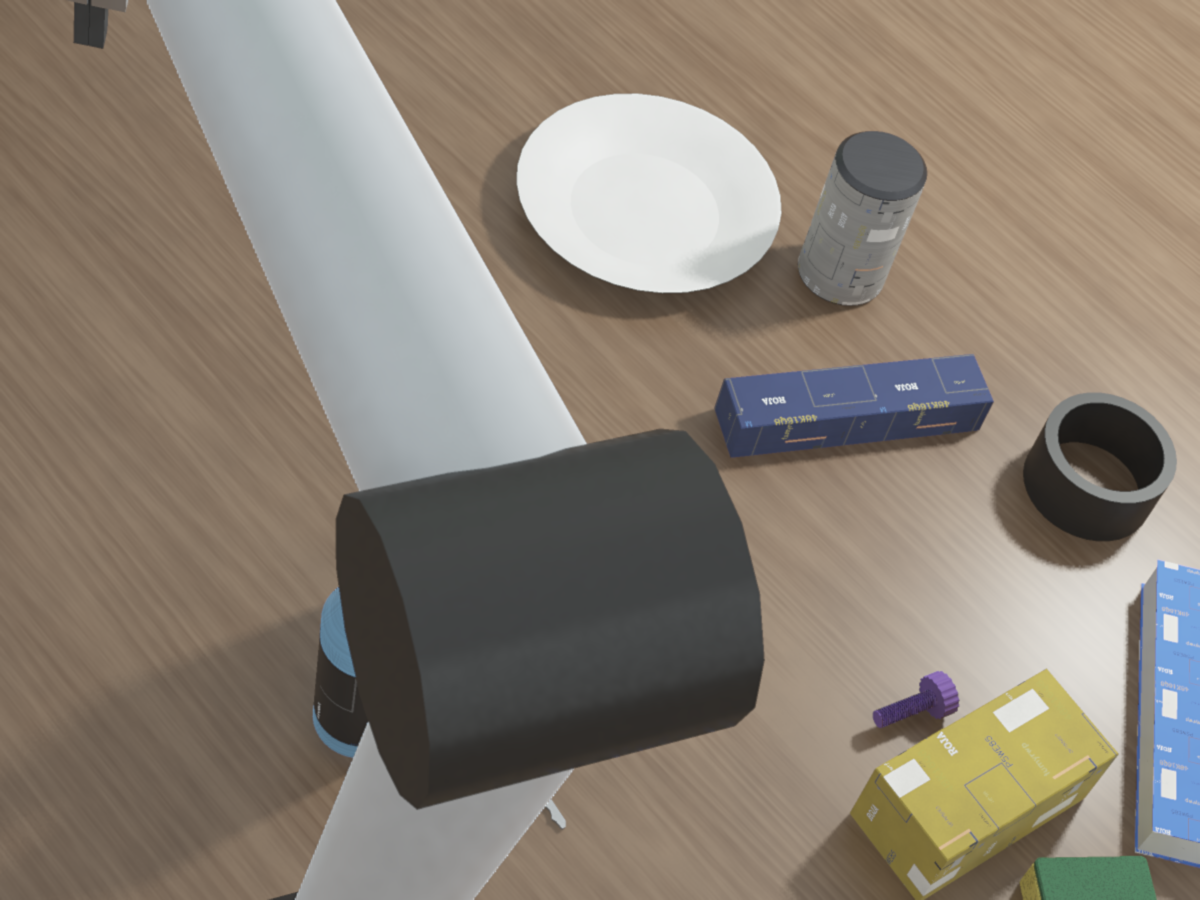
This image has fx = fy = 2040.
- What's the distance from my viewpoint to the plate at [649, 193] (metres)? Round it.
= 1.5
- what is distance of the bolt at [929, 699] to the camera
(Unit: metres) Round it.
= 1.3
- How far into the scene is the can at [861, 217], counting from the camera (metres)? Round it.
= 1.4
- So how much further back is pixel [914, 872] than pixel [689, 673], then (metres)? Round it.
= 0.7
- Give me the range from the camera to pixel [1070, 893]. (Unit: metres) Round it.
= 1.2
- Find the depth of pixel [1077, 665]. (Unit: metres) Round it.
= 1.3
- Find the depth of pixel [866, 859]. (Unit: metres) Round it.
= 1.2
